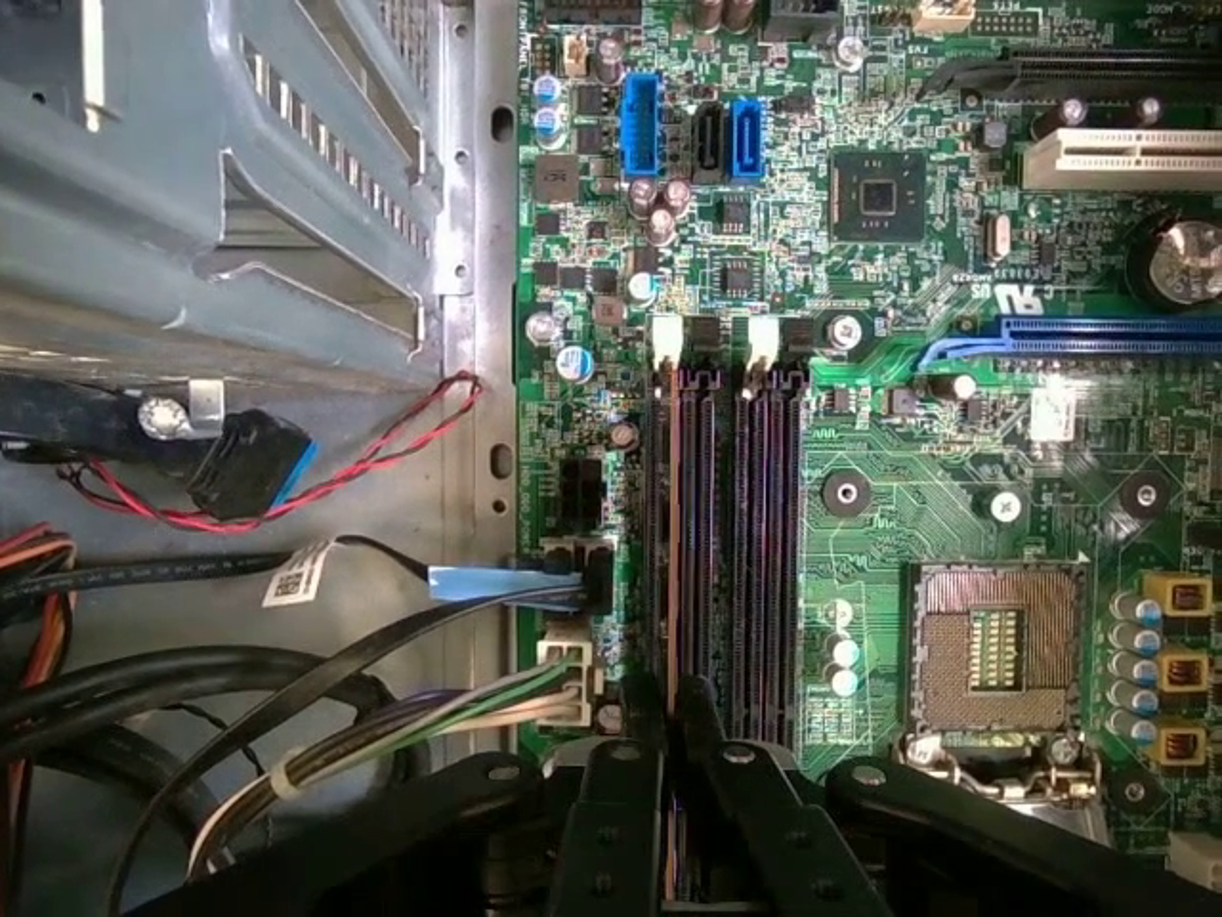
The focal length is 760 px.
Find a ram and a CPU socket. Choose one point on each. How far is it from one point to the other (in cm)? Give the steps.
Ram: pixel (673, 574), depth ≈ 17.2 cm
CPU socket: pixel (995, 648), depth ≈ 18.5 cm
Gap across the image ≈ 8.3 cm
Depth gap = 18.5 - 17.2 = 1.3 cm
Distance = sqrt(gap across the image^2 + depth gap^2) = sqrt(8.3^2 + 1.3^2) = 8.4 cm
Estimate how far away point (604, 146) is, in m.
0.18
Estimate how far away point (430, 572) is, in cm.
17.1
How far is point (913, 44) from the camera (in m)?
0.18
